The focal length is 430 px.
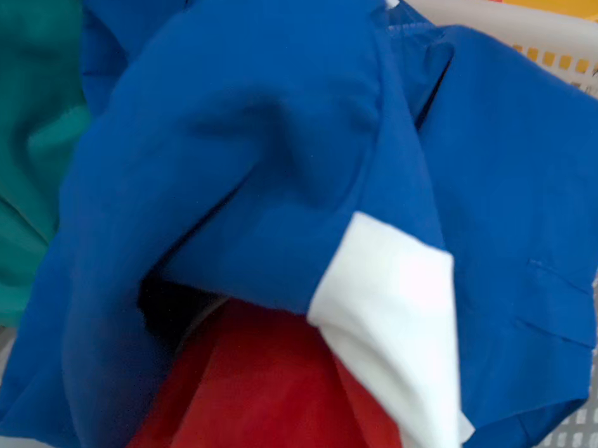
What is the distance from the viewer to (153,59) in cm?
7.9

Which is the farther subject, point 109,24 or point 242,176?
point 109,24

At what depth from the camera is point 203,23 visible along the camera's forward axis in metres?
0.076

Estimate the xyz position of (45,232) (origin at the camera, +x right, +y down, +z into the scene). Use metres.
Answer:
(-0.105, 0.004, 0.214)

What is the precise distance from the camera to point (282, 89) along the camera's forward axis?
6.9cm

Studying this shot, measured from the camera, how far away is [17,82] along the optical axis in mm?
185

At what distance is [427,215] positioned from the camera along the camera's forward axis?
0.071m

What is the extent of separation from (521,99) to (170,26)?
14.2 centimetres

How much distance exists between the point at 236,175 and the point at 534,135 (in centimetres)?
14.0

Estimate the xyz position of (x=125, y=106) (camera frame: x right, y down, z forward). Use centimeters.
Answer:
(-2.8, -1.9, 8.2)

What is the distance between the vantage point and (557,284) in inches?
5.78

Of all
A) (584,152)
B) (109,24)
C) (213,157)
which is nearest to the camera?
(213,157)

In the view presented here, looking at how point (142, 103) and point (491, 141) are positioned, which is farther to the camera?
point (491, 141)

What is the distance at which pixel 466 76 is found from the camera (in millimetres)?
163

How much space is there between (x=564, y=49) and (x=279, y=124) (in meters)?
0.223

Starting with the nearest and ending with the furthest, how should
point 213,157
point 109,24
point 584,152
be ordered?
1. point 213,157
2. point 584,152
3. point 109,24

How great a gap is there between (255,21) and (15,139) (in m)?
0.151

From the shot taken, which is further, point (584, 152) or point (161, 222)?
point (584, 152)

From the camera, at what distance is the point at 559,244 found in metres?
0.151

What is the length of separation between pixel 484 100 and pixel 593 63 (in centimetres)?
10.7

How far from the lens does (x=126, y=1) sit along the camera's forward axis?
7.21 inches

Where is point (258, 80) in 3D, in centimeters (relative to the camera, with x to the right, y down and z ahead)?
(-0.5, -2.1, 7.0)

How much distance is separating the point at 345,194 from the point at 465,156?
10.6cm
